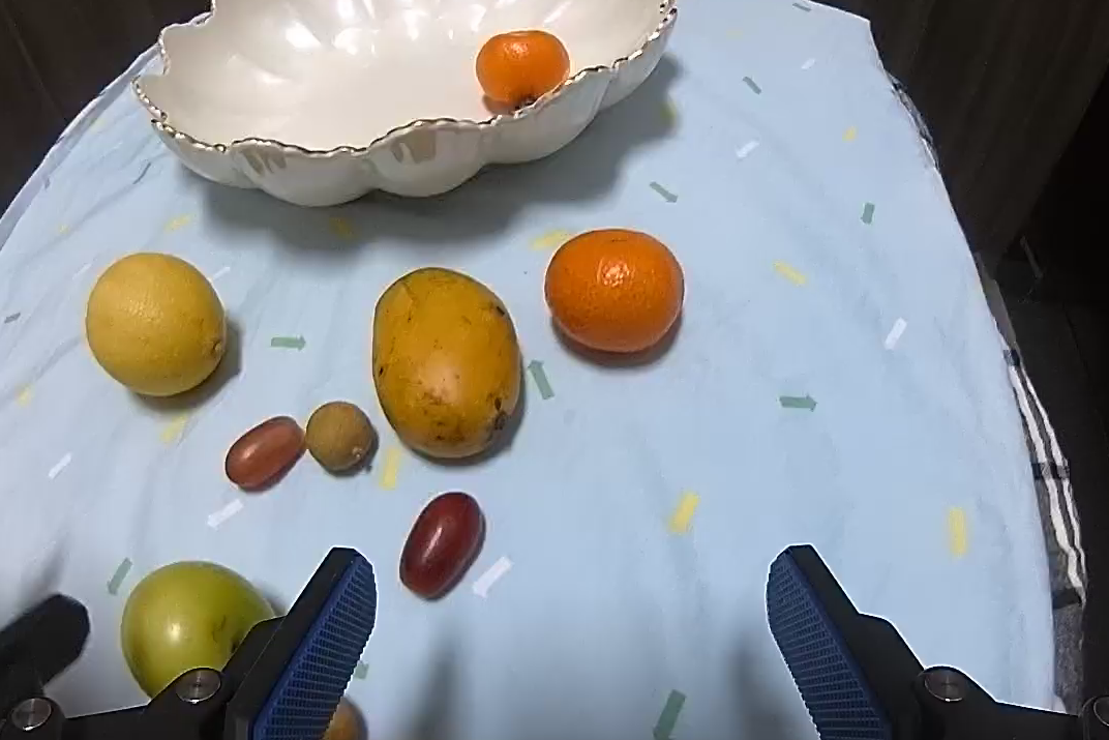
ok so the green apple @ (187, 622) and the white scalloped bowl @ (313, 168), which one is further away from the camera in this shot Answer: the white scalloped bowl
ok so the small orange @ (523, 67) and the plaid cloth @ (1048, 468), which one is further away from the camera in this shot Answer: the small orange
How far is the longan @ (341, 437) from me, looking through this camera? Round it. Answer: 20 cm
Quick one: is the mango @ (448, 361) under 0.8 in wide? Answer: nope
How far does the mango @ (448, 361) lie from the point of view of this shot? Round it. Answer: 19 cm
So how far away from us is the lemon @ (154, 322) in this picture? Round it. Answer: 19 cm
